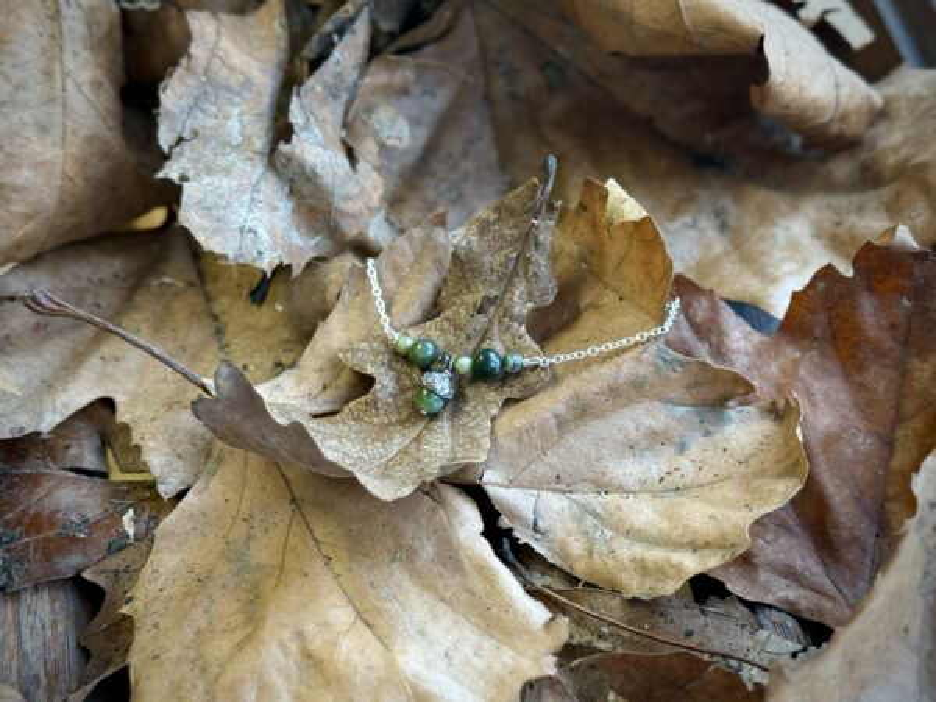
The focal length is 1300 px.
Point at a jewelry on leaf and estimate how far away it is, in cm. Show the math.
Location: (482, 359)
Endpoints: (398, 353), (670, 328)
Apparent size = √((670 − 398)² + (353 − 328)²) = 273 px
Actual size ≈ 6.1 cm
Depth = focal length × actual size ÷ apparent size = 1300 × 6.1 ÷ 273 = 29.0 cm
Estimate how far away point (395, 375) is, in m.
0.293
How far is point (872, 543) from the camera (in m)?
0.278
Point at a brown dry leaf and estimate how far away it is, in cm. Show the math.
Location: (329, 595)
Endpoints: (139, 579), (563, 626)
Apparent size = √((563 − 139)² + (626 − 579)²) = 427 px
Actual size ≈ 8.8 cm
Depth = focal length × actual size ÷ apparent size = 1300 × 8.8 ÷ 427 = 26.8 cm
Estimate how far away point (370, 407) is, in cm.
29.0
